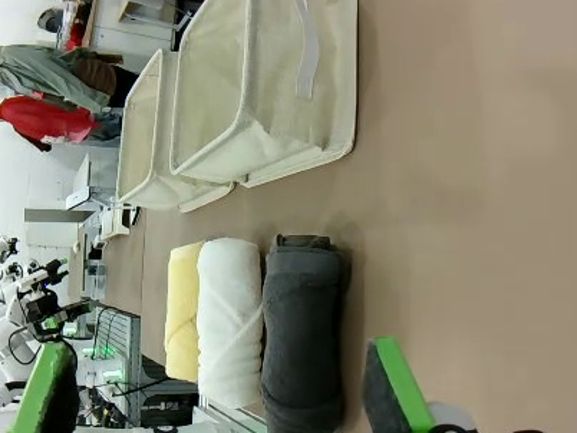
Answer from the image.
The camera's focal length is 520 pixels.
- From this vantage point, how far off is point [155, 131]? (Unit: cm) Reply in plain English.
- The range from the camera to point [155, 131] is 74.8 centimeters.
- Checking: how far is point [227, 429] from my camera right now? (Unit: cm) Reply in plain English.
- The camera is separated from point [227, 429] by 107.5 centimeters.
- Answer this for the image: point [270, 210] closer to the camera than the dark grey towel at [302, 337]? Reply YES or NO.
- NO
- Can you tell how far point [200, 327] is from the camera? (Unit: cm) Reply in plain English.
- Along the camera's viewing axis, point [200, 327] is 66.5 centimeters out.
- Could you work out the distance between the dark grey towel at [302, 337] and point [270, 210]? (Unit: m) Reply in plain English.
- Measured point to point, the dark grey towel at [302, 337] and point [270, 210] are 0.250 meters apart.
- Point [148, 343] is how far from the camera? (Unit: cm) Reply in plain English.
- The distance between the lens and point [148, 343] is 118.2 centimeters.
